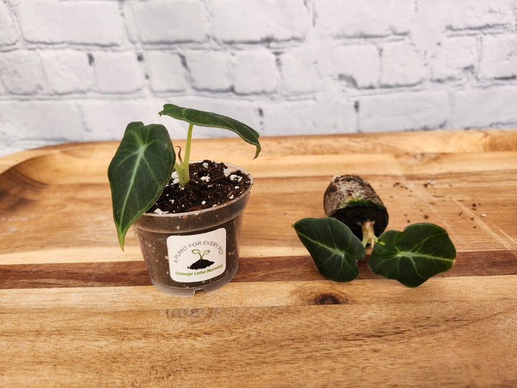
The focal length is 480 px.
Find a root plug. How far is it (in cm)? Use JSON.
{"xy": [356, 207], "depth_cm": 33.0}
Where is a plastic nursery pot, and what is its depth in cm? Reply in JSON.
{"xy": [192, 246], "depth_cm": 28.5}
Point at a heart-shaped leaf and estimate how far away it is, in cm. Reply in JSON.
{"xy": [139, 173], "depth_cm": 24.7}
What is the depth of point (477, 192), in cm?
41.2
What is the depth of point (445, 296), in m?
0.290
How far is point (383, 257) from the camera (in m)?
0.294
